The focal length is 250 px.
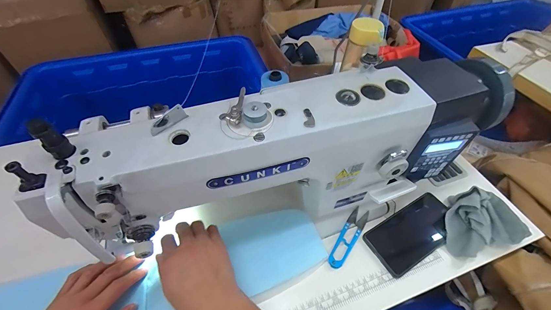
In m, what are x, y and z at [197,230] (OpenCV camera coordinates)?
(-0.108, 0.105, 0.354)

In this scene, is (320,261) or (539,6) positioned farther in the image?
(539,6)

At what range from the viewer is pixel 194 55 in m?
1.132

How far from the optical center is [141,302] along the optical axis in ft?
1.168

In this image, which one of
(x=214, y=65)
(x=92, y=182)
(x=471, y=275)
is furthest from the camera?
(x=214, y=65)

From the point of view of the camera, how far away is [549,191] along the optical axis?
49.5 cm

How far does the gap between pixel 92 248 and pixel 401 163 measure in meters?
0.361

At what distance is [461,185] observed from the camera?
480mm

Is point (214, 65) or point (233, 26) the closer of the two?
point (214, 65)

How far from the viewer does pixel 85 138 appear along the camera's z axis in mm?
264

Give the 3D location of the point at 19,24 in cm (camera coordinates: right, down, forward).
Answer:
(-149.1, -76.6, 147.8)

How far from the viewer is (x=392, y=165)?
0.336 meters

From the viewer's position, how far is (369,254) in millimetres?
400

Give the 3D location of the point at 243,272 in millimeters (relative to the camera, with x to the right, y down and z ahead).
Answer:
(-47, 176, 378)

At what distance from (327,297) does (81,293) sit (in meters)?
0.327

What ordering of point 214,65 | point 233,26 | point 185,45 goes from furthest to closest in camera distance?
1. point 233,26
2. point 214,65
3. point 185,45

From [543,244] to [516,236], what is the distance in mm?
136

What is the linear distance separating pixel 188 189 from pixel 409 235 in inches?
16.13

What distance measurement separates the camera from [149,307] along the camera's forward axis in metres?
0.355

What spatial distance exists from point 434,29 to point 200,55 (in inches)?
48.28

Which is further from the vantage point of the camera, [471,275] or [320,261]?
[471,275]

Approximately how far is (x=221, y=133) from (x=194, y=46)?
1000 millimetres

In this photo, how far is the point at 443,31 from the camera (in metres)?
1.361
